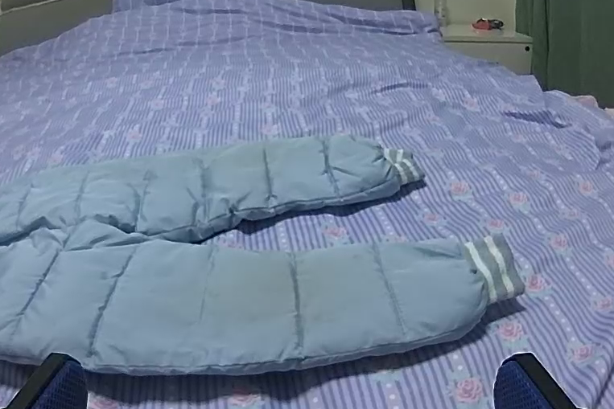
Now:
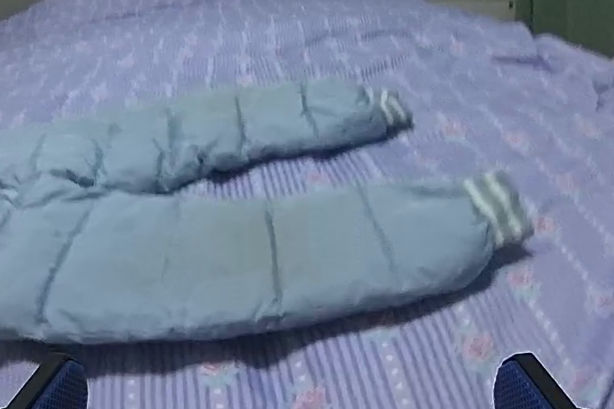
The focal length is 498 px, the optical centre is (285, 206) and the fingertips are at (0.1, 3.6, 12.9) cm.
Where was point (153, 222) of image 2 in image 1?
[189, 269]
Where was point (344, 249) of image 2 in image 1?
[358, 302]
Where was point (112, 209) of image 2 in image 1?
[152, 254]
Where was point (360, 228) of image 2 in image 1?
[372, 284]
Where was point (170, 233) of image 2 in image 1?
[205, 280]
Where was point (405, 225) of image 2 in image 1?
[411, 282]
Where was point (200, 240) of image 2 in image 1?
[232, 288]
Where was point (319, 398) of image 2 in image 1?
out of view
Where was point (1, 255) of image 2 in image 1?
[52, 292]
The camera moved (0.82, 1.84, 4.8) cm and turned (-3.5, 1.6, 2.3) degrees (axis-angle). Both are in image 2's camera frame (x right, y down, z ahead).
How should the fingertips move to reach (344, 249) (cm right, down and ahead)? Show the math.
In image 1: (358, 302)
Lens distortion: too large to triangulate
Estimated depth ≈ 30.0 cm
Right of the camera = (x - centre x) * depth / focal length = (344 - 285) * 30.0 / 498 = 3.6 cm
Down from the camera = (y - centre y) * depth / focal length = (249 - 206) * 30.0 / 498 = 2.6 cm
From the fingertips = (right, down, depth) - fingertips = (3.6, 2.6, 30.0) - (0.1, 3.6, 12.9) = (3.5, -1.0, 17.1) cm
Would the fingertips close on that exact spot? no
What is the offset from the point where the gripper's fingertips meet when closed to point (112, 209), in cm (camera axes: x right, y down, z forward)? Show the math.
In image 1: (152, 254)
Lens distortion: too large to triangulate
Estimated depth ≈ 35.2 cm
Right of the camera ≈ -12.8 cm
Down from the camera ≈ 0.2 cm
From the fingertips = (right, down, depth) - fingertips = (-12.8, 0.2, 35.2) - (0.1, 3.6, 12.9) = (-12.9, -3.4, 22.3) cm
Would the fingertips close on that exact spot? no
